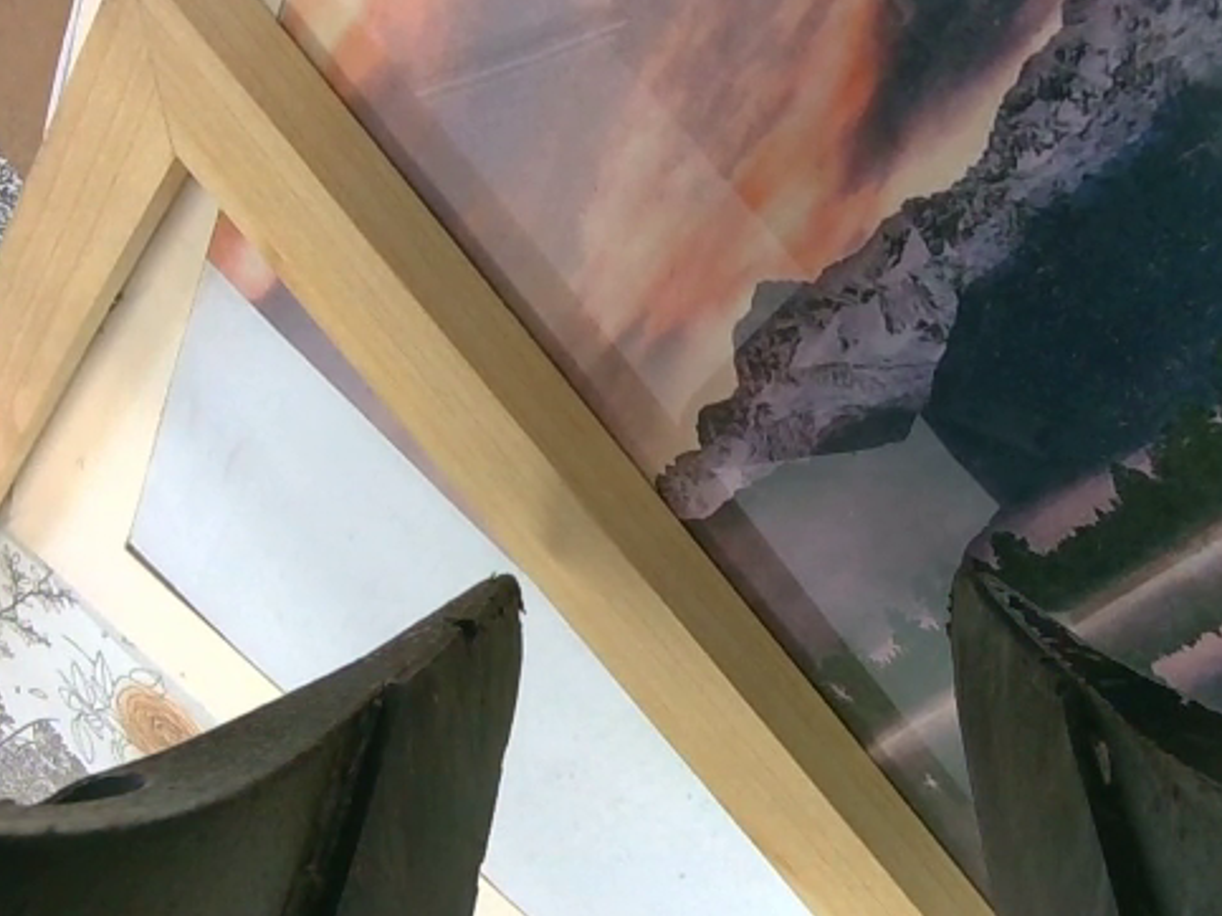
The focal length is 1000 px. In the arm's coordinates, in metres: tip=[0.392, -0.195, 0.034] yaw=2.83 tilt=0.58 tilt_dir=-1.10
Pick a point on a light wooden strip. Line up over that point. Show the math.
Light wooden strip: pixel (261, 130)
Going straight down, the gripper lands at: (777, 551)
Error right in the picture: about -0.076 m
Error up in the picture: about 0.065 m
Picture right, in the arm's axes = (cos(yaw), sin(yaw)) = (cos(2.83), sin(2.83)) = (-0.952, 0.307)
Picture up, in the arm's axes = (-sin(yaw), cos(yaw)) = (-0.307, -0.952)
Move = error right * picture right + error up * picture up = -0.076 * (-0.952, 0.307) + 0.065 * (-0.307, -0.952) = (0.052, -0.085) m
Goal = tip + move = (0.392, -0.195) + (0.052, -0.085) = (0.444, -0.280) m
Length of the move = sqrt(0.052^2 + (-0.085)^2) = 0.100 m
Already lined up (within 0.02 m)? 0.100 >= 0.02, so no
